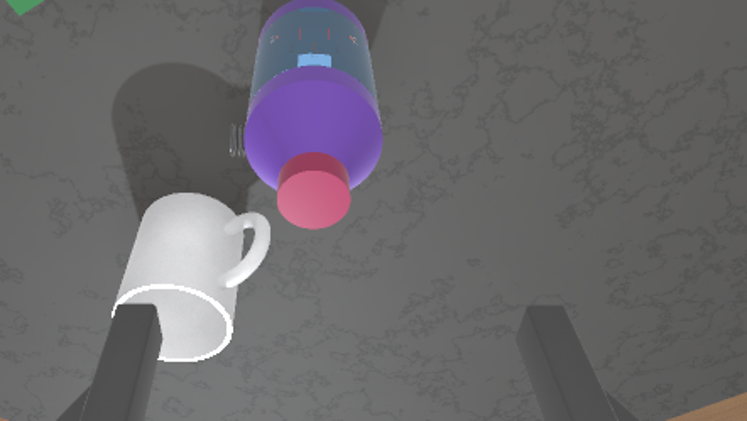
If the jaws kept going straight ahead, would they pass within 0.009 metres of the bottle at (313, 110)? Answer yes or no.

No

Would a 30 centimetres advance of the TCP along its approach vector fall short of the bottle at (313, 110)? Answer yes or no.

No

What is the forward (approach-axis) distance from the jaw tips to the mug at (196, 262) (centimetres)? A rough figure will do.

19 centimetres

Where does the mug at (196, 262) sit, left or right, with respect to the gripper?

Left

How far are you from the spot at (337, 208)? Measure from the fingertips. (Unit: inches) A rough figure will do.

5 inches

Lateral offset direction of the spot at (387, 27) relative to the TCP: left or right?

Right

